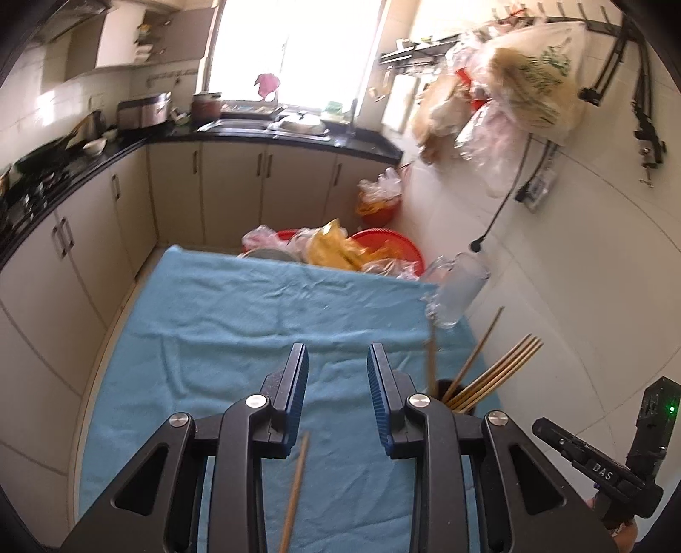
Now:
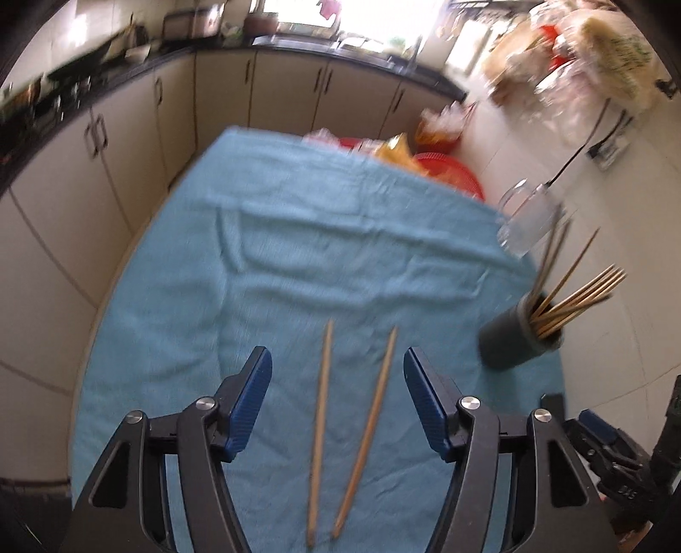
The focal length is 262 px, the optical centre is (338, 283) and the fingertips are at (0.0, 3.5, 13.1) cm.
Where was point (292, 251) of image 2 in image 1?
[220, 374]
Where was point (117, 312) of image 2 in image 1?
[97, 425]
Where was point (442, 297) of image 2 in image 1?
[354, 394]
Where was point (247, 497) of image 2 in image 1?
out of view
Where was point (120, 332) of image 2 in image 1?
[102, 441]
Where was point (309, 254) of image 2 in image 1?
[233, 375]
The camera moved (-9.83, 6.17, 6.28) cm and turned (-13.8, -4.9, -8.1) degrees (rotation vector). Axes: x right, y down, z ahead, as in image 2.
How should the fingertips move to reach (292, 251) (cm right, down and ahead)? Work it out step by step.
Same point in image 1: (220, 374)
Lens distortion: too large to triangulate
Depth by eye ≈ 31.1 cm
Right of the camera = (x − centre x) × depth ÷ focal length = (292 − 338) × 31.1 ÷ 262 = -5.5 cm
Down from the camera = (y − centre y) × depth ÷ focal length = (251 − 283) × 31.1 ÷ 262 = -3.8 cm
Offset = (right, down, depth) − fingertips = (-5.5, -3.8, 31.1) − (0.0, 3.5, 13.1) = (-5.5, -7.3, 18.0) cm
Between the fingers? no
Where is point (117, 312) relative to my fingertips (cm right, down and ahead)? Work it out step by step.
Same point in image 1: (97, 425)
Lens distortion: too large to triangulate
Depth by eye ≈ 20.7 cm
Right of the camera ≈ -23.9 cm
Down from the camera ≈ 3.1 cm
Offset = (right, down, depth) − fingertips = (-23.9, 3.1, 20.7) − (0.0, 3.5, 13.1) = (-23.9, -0.4, 7.6) cm
Between the fingers? no
